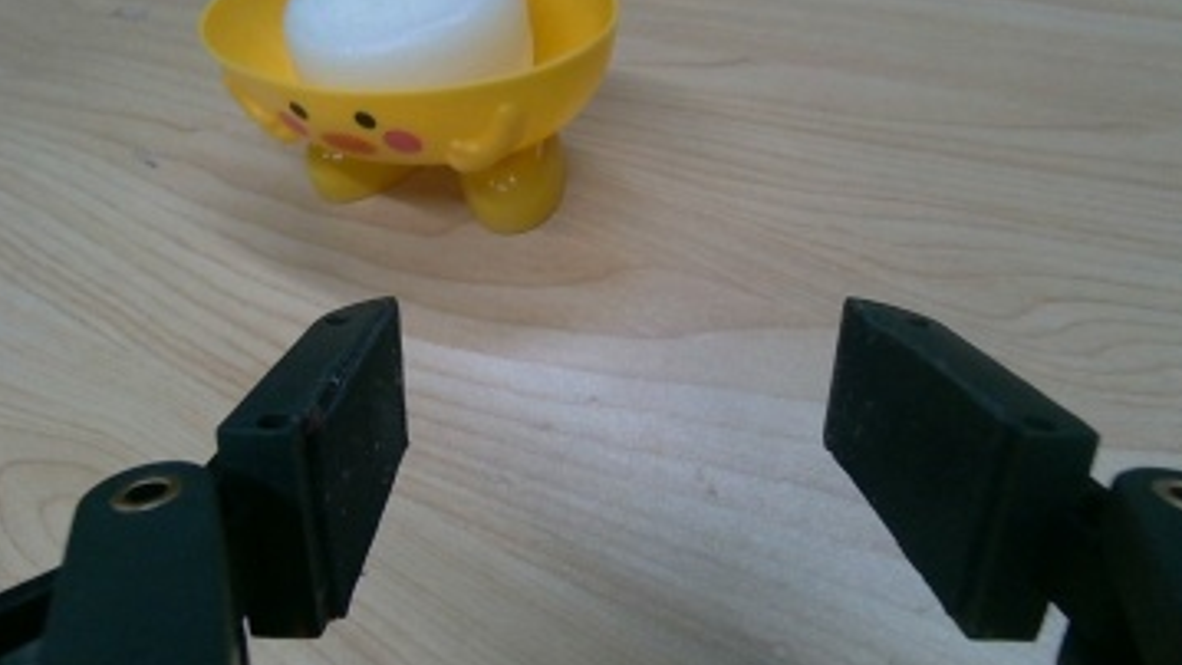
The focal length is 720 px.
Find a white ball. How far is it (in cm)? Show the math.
Position in the image: (406, 18)
Opposite edges: (288, 9), (525, 9)
Size in pixels = 525 − 288 = 237 px
Physical size ≈ 6.1 cm
Depth = focal length × physical size / size in pixels = 720 × 6.1 / 237 = 18.5 cm
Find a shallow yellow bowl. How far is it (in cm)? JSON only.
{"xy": [479, 126], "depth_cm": 17.4}
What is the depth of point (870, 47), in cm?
23.7
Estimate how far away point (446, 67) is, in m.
0.17
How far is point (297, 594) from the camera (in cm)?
7.2
